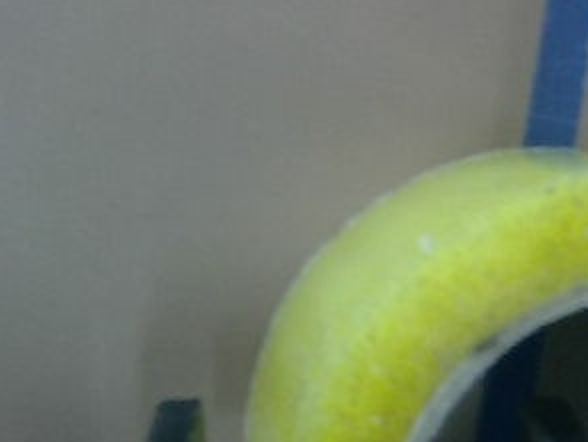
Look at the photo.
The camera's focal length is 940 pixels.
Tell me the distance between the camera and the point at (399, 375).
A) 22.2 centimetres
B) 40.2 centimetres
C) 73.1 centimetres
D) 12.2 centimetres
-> D
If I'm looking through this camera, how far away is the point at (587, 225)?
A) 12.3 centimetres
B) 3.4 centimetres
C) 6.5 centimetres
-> A
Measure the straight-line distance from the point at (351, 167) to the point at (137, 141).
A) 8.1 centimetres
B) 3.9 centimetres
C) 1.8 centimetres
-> B
